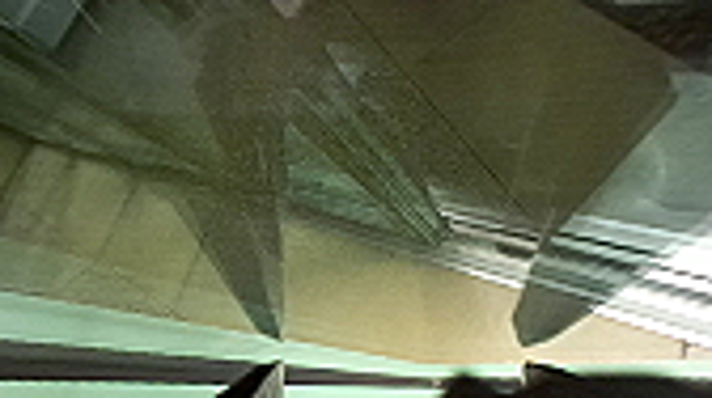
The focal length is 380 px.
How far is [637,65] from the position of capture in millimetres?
142

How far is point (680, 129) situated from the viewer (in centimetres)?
16.5

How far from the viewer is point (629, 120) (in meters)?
0.16

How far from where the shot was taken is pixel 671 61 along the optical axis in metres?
0.14

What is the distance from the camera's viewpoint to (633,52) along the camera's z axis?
13.8 cm

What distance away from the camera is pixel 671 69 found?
140 mm
